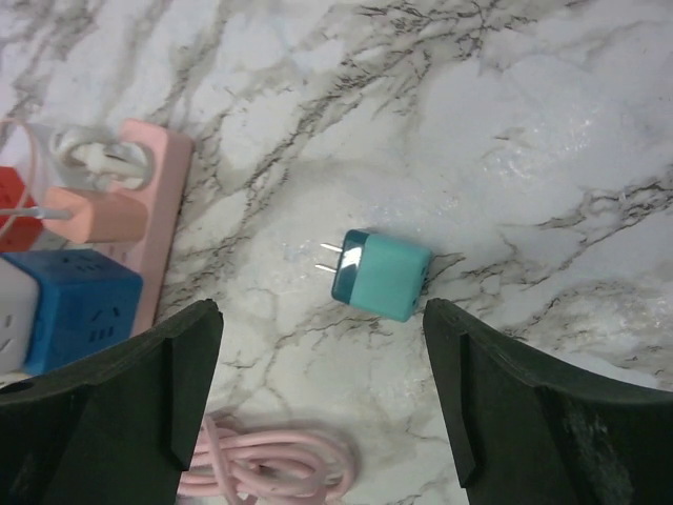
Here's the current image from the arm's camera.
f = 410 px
Tell me the distance between the spot at pixel (x=357, y=457) and the spot at pixel (x=48, y=289). Measure in mm.
207 millimeters
Which is more close to camera, the spot at pixel (x=186, y=91) or the spot at pixel (x=72, y=228)?
The spot at pixel (x=72, y=228)
Can you tell how much farther the camera is from the spot at pixel (x=419, y=484) than from the spot at pixel (x=526, y=99), in mm?
40 millimeters
Can you tell me which is farther away, the spot at pixel (x=309, y=362) or the spot at pixel (x=48, y=289)?
The spot at pixel (x=309, y=362)
how far away is the spot at pixel (x=419, y=484) from the spot at pixel (x=72, y=228)
Measure in mm.
256 millimeters
How much distance separates the camera from the spot at pixel (x=357, y=457), in mm?
261 millimeters
